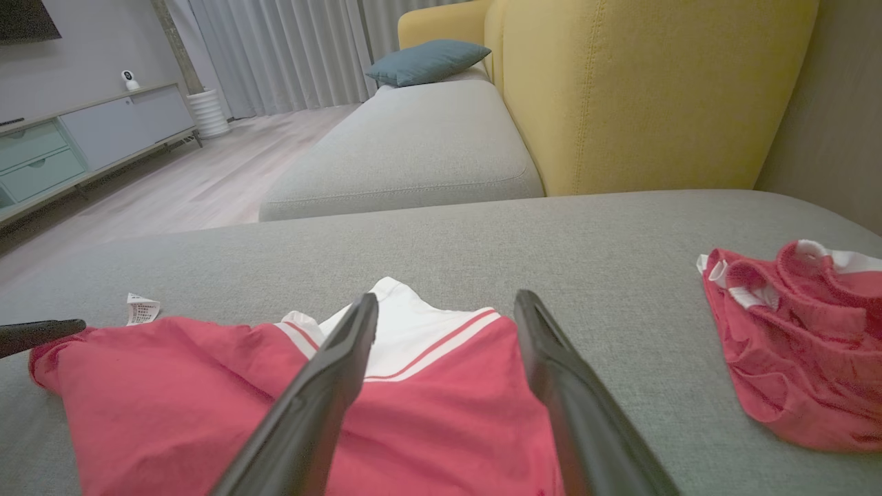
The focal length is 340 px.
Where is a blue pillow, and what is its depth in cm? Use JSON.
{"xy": [427, 63], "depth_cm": 152.4}
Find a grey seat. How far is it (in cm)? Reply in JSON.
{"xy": [601, 250], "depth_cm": 31.2}
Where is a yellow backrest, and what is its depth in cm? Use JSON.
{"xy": [644, 83], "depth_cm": 44.0}
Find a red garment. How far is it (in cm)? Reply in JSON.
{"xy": [794, 304], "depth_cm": 18.4}
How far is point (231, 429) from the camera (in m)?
0.171
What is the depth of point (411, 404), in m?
0.168
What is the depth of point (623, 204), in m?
0.394
